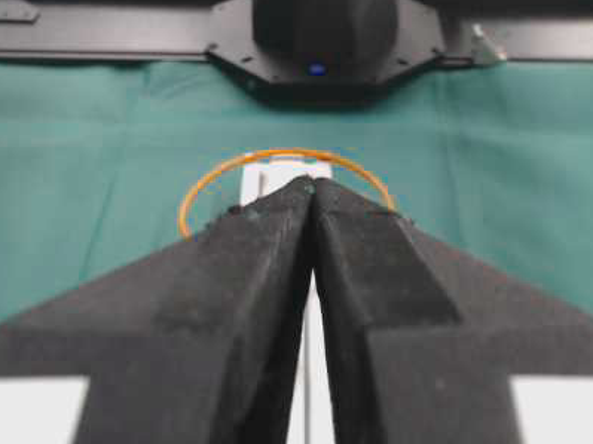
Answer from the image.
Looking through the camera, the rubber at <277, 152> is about 63.1 cm away.
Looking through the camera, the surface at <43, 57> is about 74.7 cm away.
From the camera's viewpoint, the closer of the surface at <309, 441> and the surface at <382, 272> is the surface at <382, 272>.
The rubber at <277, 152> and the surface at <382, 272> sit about 55.5 cm from each other.
